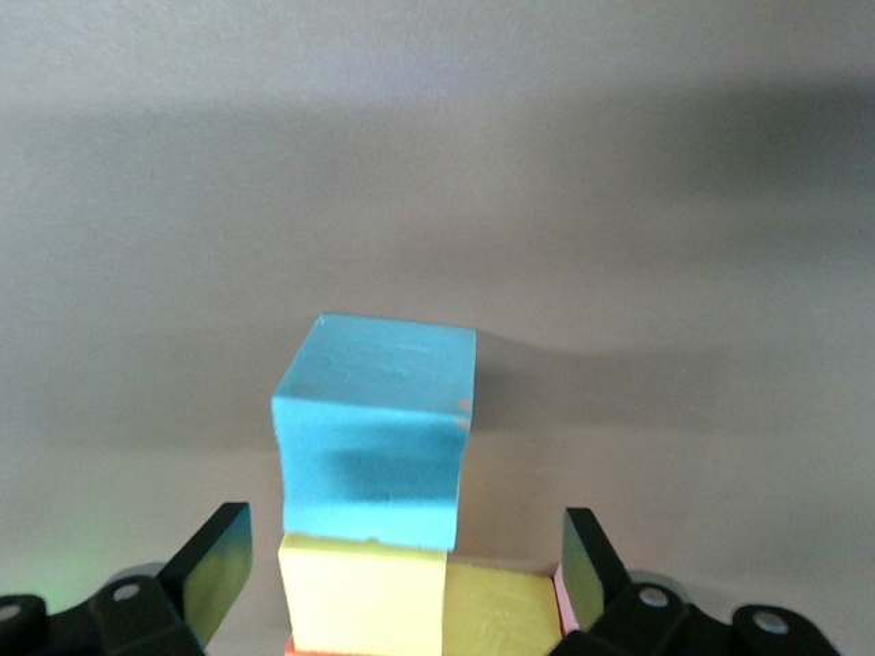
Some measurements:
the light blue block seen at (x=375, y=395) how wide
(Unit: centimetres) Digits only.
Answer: 5.9
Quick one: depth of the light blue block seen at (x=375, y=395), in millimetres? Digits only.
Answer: 166
